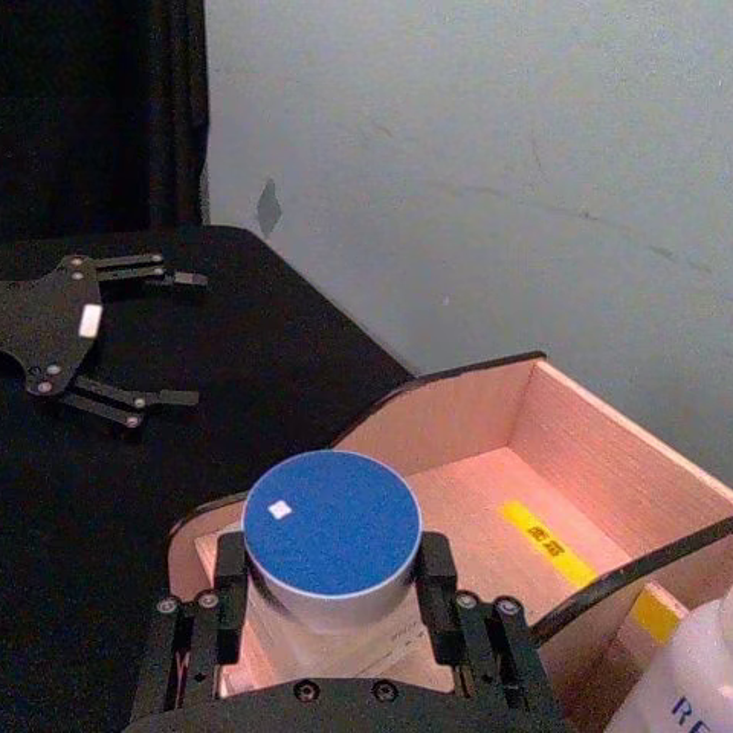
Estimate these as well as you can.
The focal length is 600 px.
the jar at pixel column 327, row 527 aperture needed (millimetres):
45
the jar at pixel column 327, row 527 z-depth (millimetres):
153
